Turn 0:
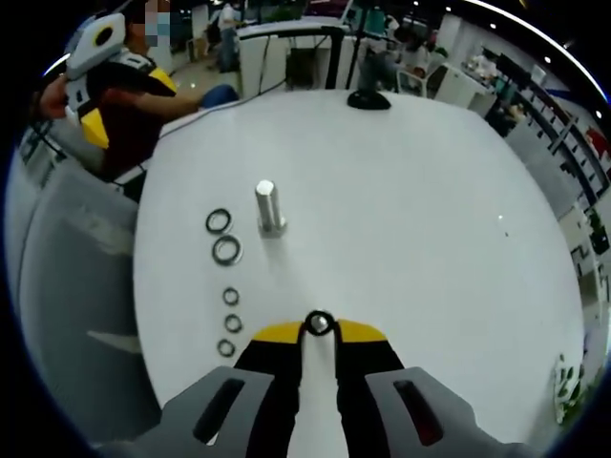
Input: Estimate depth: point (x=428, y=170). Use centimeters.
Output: 29.6
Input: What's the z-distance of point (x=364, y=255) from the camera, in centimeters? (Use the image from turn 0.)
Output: 21.5
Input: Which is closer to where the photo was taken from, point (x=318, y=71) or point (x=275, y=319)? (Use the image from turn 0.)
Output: point (x=275, y=319)
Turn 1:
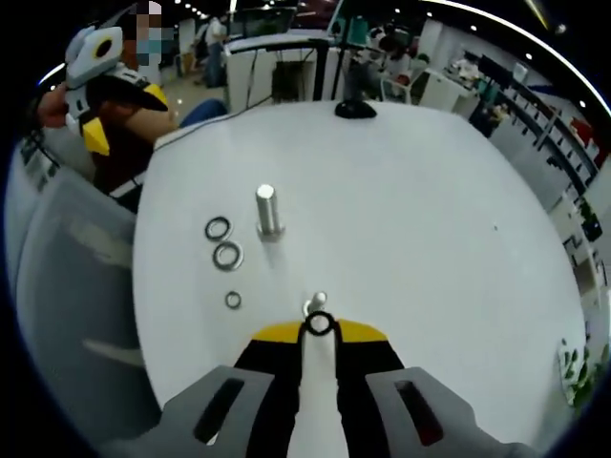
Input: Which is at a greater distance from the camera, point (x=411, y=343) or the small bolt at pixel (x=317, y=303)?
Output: point (x=411, y=343)
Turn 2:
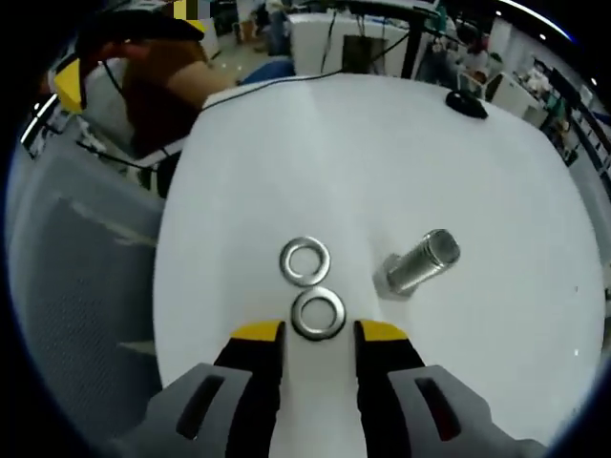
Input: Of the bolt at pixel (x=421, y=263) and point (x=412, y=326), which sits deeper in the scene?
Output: point (x=412, y=326)
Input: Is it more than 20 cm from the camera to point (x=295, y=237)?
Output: No.
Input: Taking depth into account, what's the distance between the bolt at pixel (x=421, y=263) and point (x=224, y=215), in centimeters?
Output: 15.0
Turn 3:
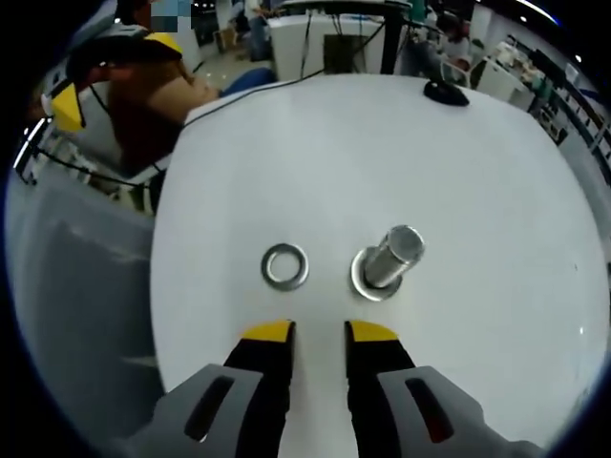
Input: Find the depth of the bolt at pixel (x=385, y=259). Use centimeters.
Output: 8.6
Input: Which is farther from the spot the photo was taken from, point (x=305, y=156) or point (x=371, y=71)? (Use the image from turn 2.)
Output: point (x=371, y=71)
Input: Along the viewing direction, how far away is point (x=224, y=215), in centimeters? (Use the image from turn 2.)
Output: 16.1
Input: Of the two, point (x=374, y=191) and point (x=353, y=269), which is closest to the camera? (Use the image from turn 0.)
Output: point (x=353, y=269)
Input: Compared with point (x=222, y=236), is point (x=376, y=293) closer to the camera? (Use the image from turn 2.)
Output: Yes.
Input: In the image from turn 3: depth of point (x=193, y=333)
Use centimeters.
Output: 12.7
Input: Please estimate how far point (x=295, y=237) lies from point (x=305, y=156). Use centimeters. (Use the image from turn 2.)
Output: 8.6
